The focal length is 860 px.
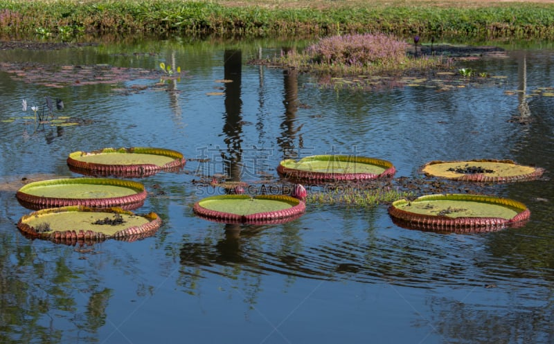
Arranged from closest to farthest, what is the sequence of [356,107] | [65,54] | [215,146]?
[215,146] < [356,107] < [65,54]

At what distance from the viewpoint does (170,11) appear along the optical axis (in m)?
38.9

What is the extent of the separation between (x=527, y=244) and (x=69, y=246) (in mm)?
5052

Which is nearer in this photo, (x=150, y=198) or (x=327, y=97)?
(x=150, y=198)

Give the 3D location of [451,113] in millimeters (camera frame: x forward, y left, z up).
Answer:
(17609, -3555, 1187)

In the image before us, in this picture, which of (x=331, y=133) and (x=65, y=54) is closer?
(x=331, y=133)

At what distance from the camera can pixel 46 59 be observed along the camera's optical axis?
26.9 m

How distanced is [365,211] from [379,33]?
77.9 feet

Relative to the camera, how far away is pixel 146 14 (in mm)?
38500

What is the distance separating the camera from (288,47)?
31.3 meters

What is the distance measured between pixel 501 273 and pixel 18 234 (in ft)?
17.8

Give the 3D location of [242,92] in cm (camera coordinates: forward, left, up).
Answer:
(2084, 84, 192)

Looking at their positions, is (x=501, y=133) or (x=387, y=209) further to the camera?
(x=501, y=133)

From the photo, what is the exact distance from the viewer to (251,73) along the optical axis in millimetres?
24312

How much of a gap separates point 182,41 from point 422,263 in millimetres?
26192

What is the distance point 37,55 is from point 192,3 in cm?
1370

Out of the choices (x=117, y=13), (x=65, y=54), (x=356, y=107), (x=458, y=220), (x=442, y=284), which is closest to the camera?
(x=442, y=284)

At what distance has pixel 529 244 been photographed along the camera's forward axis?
374 inches

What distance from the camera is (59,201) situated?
10.9m

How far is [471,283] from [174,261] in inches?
120

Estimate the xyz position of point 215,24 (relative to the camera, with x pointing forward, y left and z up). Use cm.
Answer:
(3797, 273, 649)

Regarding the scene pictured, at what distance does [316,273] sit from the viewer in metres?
8.72

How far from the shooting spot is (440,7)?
145 feet
